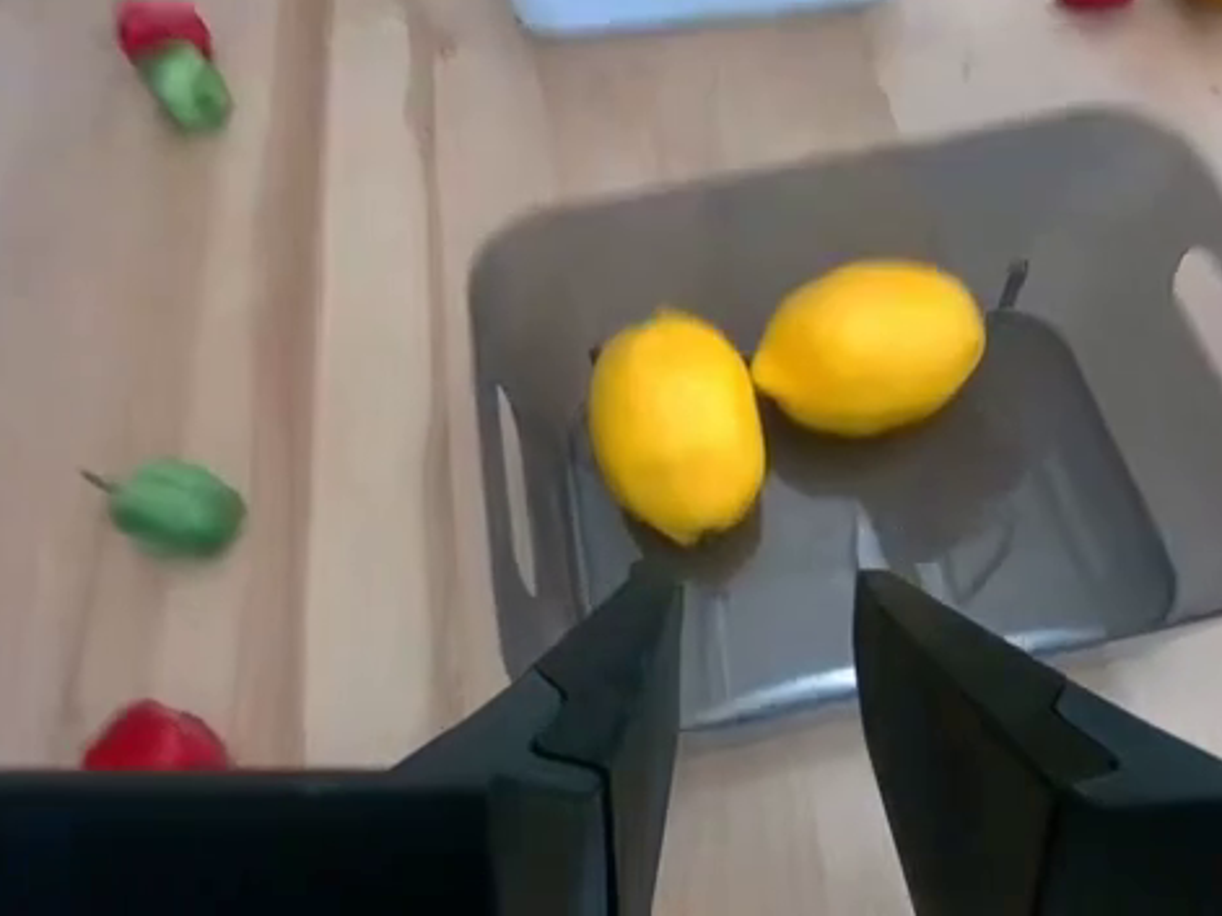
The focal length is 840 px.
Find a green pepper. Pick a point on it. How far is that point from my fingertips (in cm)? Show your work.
Where the fingertips would meet: at (780, 594), depth ≈ 10.9 cm
Green pepper: at (177, 509), depth ≈ 25.9 cm
Forward = object depth − fingertip depth = 25.9 − 10.9 = 15.0 cm
Right of the fingertips ≈ -17.3 cm
Down from the fingertips ≈ 0.0 cm
Total distance = √(forward² + right² + down²) = √(15.0² + (-17.3)² + 0.0²) = 22.9 cm
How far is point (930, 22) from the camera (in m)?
0.37
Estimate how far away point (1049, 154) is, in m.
0.23
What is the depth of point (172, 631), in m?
0.26
